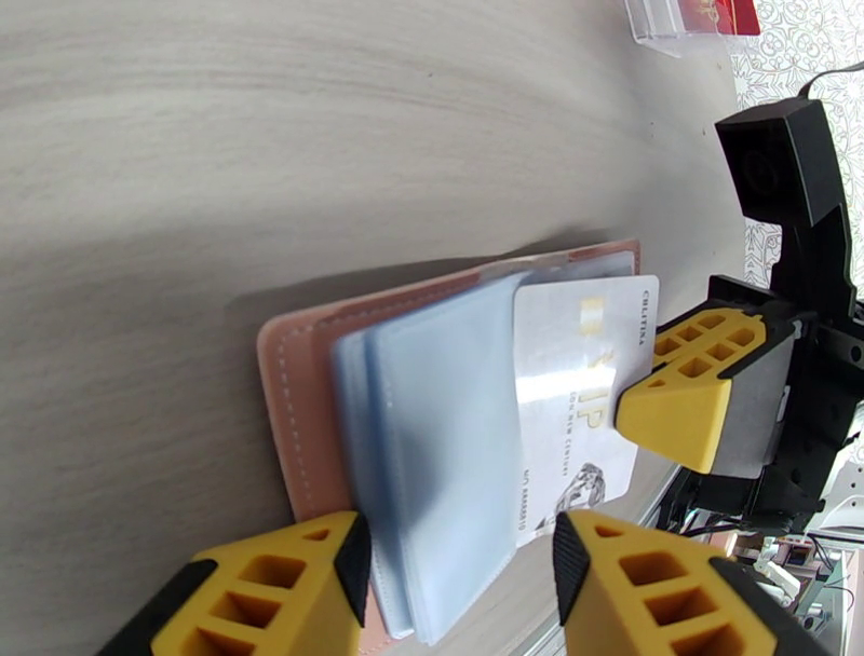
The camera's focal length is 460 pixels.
If the photo were rotated 90 degrees clockwise, which would be further left: the white credit card @ [583, 333] or the red credit card @ [727, 16]? The white credit card.
If a sheet slid horizontally across the camera's lens and covered the white credit card @ [583, 333] before the red credit card @ [727, 16], which side did it come in from, right or left? Left.
An arrow drawn on the photo from the red credit card @ [727, 16] to the white credit card @ [583, 333] points which way horizontally, left or right? Left.
